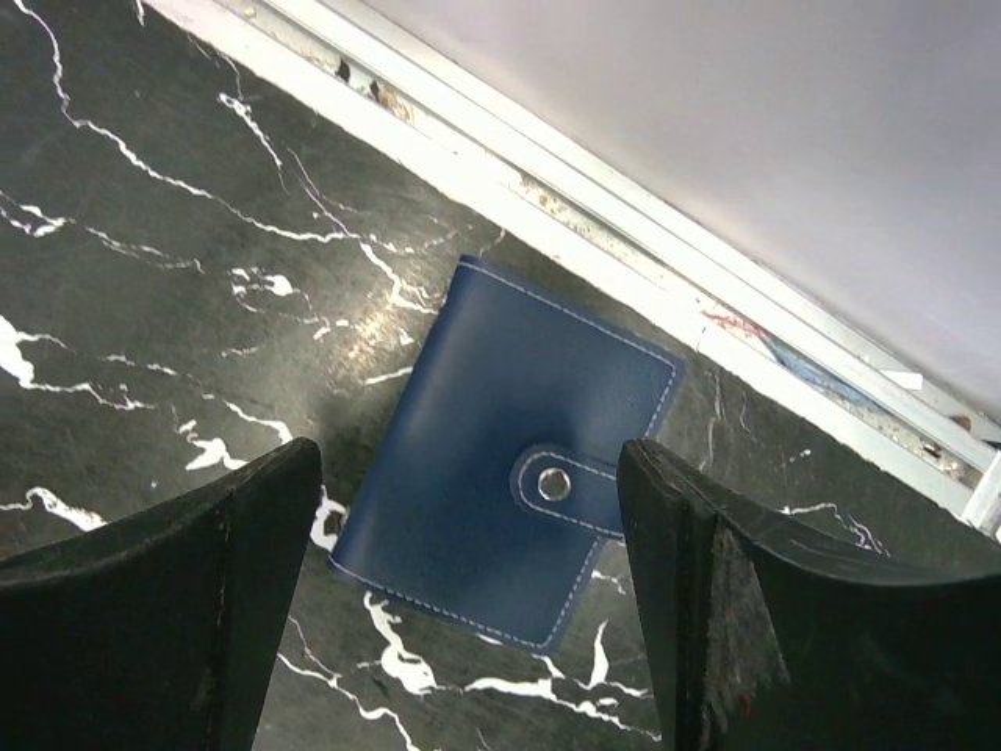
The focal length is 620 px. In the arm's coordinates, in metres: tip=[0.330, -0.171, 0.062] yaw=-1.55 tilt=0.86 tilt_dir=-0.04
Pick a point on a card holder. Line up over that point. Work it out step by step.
Card holder: at (509, 470)
Where the gripper would land: (463, 434)
Offset right in the image: about 0.014 m
Offset up in the image: about -0.010 m
Image right, in the arm's axes = (cos(yaw), sin(yaw)) = (cos(-1.55), sin(-1.55)) = (0.021, -1.000)
Image up, in the arm's axes = (-sin(yaw), cos(yaw)) = (1.000, 0.021)
Move = offset right * image right + offset up * image up = 0.014 * (0.021, -1.000) + (-0.010) * (1.000, 0.021) = (-0.010, -0.014) m
Goal = tip + move = (0.330, -0.171) + (-0.010, -0.014) = (0.320, -0.185) m
Distance to move = sqrt((-0.010)^2 + (-0.014)^2) = 0.017 m
Lined up to begin with (within 0.02 m)? 0.017 < 0.02, so yes
